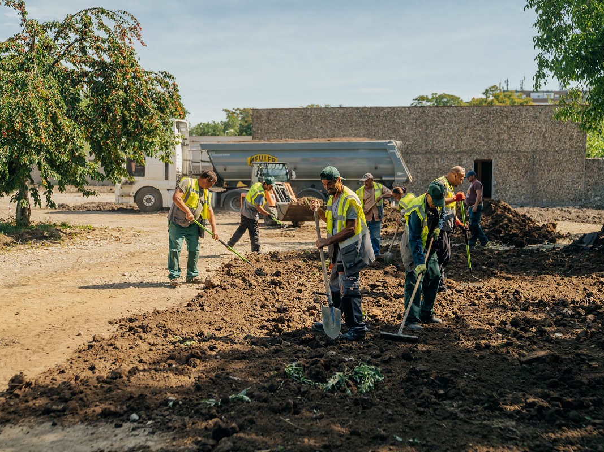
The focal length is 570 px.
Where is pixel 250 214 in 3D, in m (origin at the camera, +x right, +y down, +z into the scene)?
(-0.99, -0.21, 11.11)

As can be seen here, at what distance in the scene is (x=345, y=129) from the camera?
2558cm

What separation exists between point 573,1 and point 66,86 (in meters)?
11.6

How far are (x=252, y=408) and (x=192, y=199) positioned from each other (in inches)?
187

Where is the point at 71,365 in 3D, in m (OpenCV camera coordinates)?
(-2.07, 1.26, 5.21)

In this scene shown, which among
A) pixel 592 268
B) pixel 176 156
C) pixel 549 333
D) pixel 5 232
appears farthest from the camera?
pixel 176 156

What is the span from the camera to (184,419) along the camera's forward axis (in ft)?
13.4

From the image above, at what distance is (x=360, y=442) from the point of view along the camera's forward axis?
372cm

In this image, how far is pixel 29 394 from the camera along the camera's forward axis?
4.59m

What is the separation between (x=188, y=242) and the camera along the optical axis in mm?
8624

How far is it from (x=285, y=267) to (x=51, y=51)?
26.7 ft

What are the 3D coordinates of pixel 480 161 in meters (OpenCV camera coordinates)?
(8.16, -2.96, 25.97)

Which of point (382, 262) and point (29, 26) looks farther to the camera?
point (29, 26)

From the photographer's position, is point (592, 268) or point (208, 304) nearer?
point (208, 304)

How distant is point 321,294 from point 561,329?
3109mm

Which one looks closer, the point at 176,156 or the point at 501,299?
the point at 501,299

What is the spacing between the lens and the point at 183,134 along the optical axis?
22.0m

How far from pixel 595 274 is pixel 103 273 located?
320 inches

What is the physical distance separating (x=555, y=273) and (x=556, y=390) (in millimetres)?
5595

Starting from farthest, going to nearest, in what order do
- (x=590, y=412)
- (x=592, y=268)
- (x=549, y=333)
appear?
(x=592, y=268) > (x=549, y=333) > (x=590, y=412)

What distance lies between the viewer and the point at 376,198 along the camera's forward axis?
10.4m

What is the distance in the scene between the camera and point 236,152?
21.6 meters

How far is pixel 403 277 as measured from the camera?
30.4 feet
